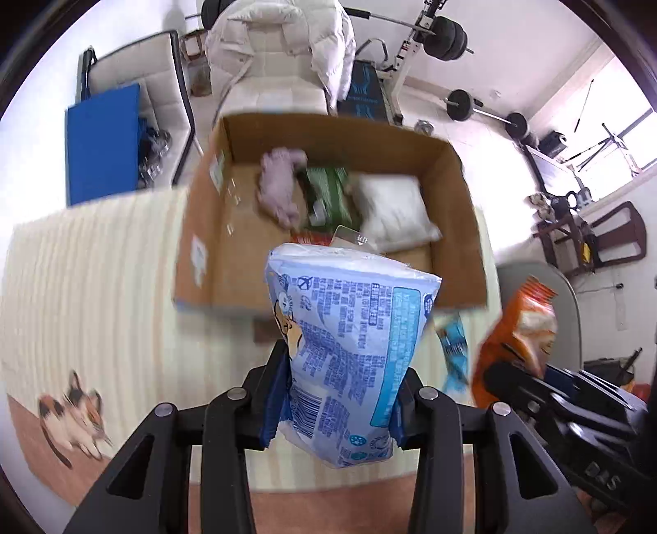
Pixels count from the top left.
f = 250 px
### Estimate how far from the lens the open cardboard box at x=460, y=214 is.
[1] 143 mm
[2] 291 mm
[2] 291 mm

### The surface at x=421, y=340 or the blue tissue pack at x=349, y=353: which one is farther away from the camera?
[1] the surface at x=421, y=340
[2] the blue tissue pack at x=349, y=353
[1] the surface at x=421, y=340

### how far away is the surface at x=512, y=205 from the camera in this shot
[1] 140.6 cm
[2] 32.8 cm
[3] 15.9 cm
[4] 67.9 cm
[1] 140.6 cm

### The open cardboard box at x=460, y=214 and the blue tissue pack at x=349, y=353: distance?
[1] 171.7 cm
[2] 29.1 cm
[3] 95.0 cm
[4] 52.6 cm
[2] 29.1 cm

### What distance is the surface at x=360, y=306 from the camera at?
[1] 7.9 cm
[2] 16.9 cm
[1] 7.9 cm

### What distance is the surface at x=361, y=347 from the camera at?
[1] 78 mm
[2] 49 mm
[1] 78 mm

